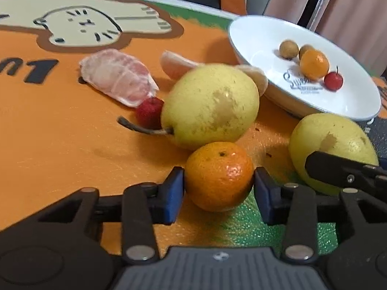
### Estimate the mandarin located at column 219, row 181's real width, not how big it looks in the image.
About 3.6 cm

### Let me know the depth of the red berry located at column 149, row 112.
About 19.9 cm

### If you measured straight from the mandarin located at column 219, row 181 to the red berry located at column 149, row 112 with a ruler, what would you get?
About 9.2 cm

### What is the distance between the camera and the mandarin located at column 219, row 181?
About 13.2 cm

